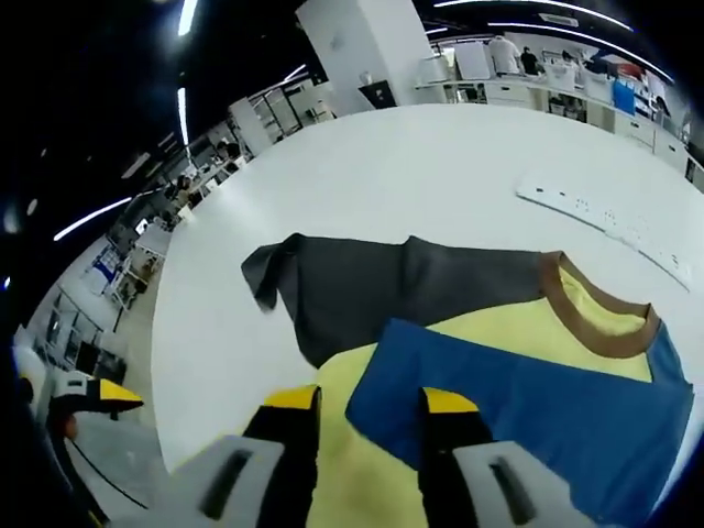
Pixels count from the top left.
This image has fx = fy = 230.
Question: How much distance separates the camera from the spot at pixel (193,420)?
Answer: Depth: 17.8 cm.

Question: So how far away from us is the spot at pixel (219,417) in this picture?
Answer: It's 17.3 cm away.

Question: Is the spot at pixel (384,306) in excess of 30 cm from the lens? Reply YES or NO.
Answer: NO

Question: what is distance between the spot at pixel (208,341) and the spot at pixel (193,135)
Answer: 660.8 cm

